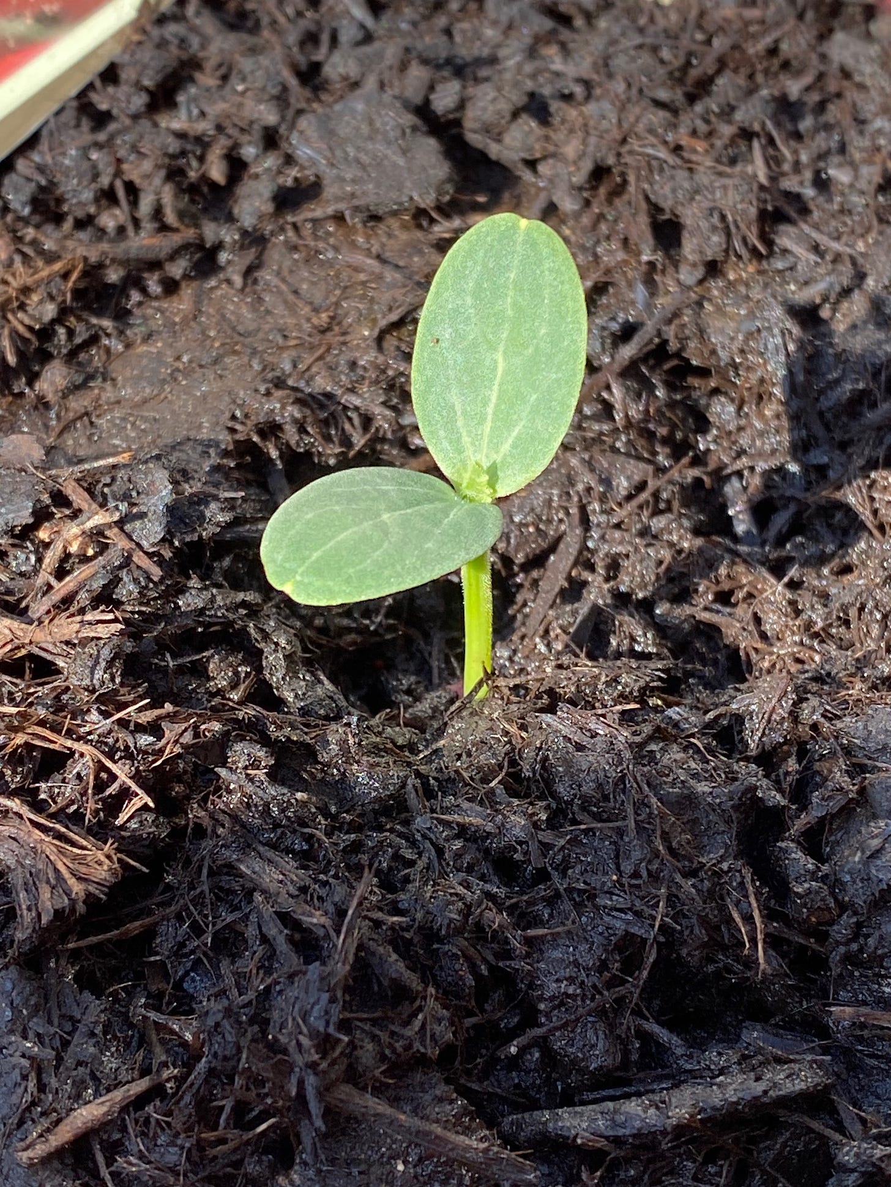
How far into the scene is the oval green leaf at (499, 356), counting from the camera?
about 20.4 centimeters
Of the spot at pixel (403, 308) and the green stem at (478, 622), which has the smaller depth?
the green stem at (478, 622)
how much further back is the spot at pixel (664, 32) compared to the spot at pixel (437, 619)
about 3.7 centimeters
How far apart are the green seedling sprout at (464, 427) and the oval green leaf at (499, 356) in real space, point to point?
about 1.1 centimeters
If I drew a straight line from the spot at pixel (403, 308) to the green stem at (478, 622), how long would it be?
about 6.0 centimeters
Check: the green seedling sprout at (464, 427) nearer than 10 centimeters to camera? Write 1 for yes and 0 for no.
0
i need the depth for the spot at pixel (511, 341)
about 20.3 centimeters
Say how far the spot at pixel (511, 341) is from the spot at pixel (437, 619).
about 5.4 centimeters
